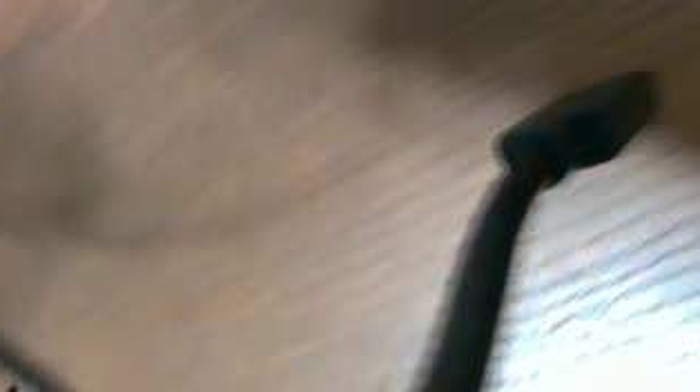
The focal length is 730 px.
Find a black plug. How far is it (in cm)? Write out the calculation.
Location: (574, 134)
Edges: (506, 163), (653, 98)
Apparent span = √((653 − 506)² + (163 − 98)²) = 161 px
Actual span ≈ 3.5 cm
Distance = focal length × actual span / apparent span = 730 × 3.5 / 161 = 15.9 cm
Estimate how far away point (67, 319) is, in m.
0.212
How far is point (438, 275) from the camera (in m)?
0.174
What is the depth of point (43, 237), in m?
0.211
